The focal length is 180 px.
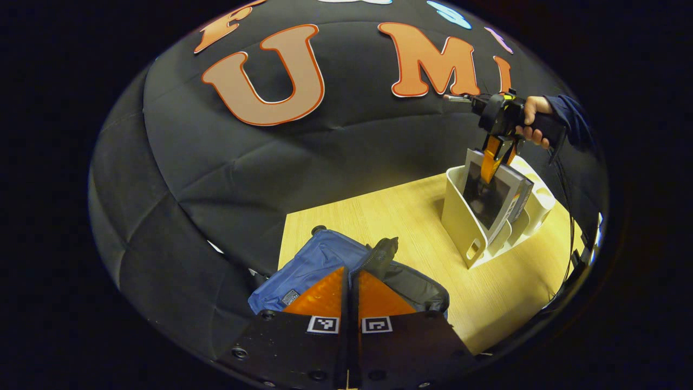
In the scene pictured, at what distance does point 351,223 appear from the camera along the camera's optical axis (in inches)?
22.87

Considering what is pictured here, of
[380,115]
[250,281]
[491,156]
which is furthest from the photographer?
[250,281]

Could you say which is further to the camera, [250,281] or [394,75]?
[250,281]

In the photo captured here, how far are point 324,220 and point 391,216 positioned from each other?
24.1 cm

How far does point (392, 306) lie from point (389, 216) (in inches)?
19.69

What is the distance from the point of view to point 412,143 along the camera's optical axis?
0.524 meters

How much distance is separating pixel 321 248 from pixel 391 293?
30.2cm

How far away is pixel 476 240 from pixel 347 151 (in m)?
0.455

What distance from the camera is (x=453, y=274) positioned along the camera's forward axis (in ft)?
1.109

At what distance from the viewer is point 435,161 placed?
60.5cm

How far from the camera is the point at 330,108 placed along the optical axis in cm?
39.1

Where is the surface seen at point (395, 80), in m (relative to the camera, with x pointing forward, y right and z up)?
(0.334, 0.127, 0.343)

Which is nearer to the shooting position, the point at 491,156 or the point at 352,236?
the point at 491,156

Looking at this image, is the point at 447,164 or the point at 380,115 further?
the point at 447,164

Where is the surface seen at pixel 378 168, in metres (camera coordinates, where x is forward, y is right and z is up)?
(0.590, 0.113, 0.116)

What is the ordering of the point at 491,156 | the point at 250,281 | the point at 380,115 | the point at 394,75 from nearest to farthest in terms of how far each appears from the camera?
the point at 491,156 < the point at 394,75 < the point at 380,115 < the point at 250,281

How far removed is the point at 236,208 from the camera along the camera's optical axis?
557mm

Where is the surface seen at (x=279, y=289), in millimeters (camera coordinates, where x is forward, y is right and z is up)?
(305, -144, -224)

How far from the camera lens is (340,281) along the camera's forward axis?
0.117m

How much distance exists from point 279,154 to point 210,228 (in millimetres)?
438

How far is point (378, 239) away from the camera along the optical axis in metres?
0.504

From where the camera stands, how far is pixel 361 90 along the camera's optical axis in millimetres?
356

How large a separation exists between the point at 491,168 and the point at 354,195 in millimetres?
500
